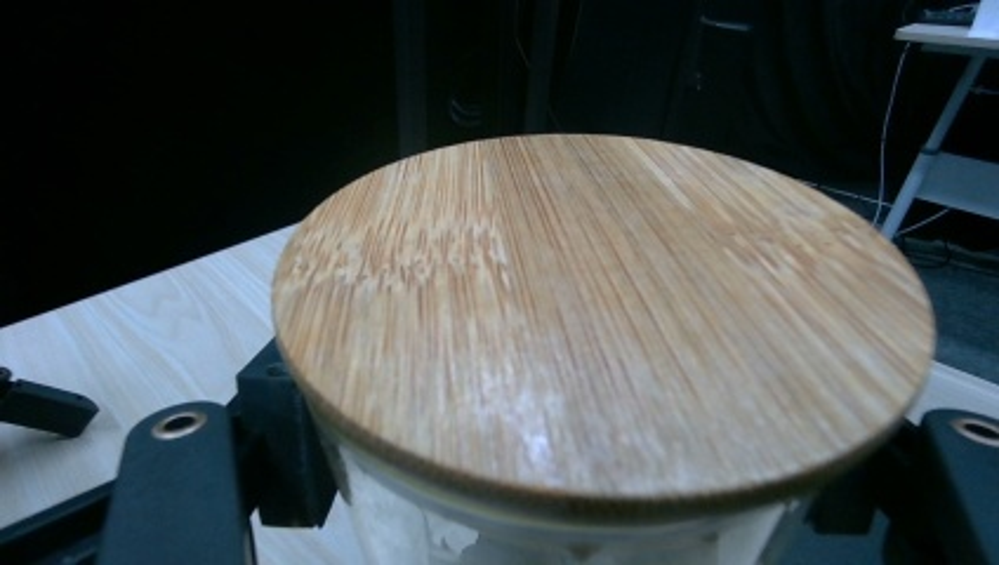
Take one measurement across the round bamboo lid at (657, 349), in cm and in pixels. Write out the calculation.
Actual span ≈ 7.9 cm
Edge pixels: (281, 349), (931, 349)
Apparent span = 931 - 281 = 650 px
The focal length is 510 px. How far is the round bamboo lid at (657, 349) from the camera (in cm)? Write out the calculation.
Distance from the camera = focal length × actual span / apparent span = 510 × 7.9 / 650 = 6.2 cm
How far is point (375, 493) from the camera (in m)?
0.061
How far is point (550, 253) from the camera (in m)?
0.080
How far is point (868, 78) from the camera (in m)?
1.600
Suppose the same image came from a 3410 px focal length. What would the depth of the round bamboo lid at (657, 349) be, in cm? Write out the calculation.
Distance from the camera = focal length × actual span / apparent span = 3410 × 7.9 / 650 = 41.4 cm
